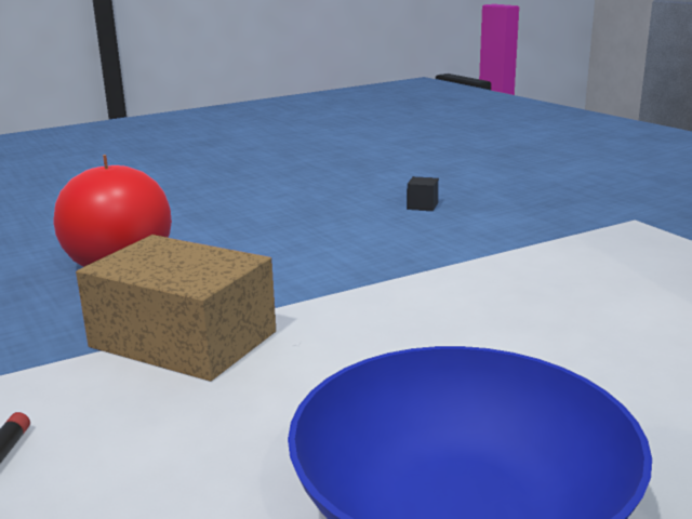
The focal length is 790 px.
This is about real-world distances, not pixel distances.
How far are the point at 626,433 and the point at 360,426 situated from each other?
11.8 centimetres

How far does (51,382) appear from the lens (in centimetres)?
44.8

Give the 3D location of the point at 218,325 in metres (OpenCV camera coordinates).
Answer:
(-0.071, 0.037, 0.441)

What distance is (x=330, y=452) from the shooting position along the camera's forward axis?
350 mm

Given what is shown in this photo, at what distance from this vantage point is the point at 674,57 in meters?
2.19

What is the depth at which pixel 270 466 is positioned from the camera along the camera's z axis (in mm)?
372

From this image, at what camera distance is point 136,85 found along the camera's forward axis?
9.272ft

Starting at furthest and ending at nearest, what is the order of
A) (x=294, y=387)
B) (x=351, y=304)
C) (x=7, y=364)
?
(x=351, y=304)
(x=7, y=364)
(x=294, y=387)

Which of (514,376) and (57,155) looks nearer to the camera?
(514,376)

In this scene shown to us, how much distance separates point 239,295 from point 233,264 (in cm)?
2.4

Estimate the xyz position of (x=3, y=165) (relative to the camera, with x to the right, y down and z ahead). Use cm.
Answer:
(-38.5, -10.5, 89.0)

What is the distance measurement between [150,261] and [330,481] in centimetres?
20.2

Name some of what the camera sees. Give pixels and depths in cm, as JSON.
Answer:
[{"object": "box", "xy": [178, 305], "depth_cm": 43.4}, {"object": "block", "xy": [422, 194], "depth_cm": 70.7}]

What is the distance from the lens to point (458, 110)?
111.1 centimetres

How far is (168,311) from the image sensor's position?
1.445 feet

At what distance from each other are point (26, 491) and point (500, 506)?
212 mm

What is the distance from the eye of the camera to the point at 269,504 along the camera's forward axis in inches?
13.68

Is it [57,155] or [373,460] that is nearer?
[373,460]
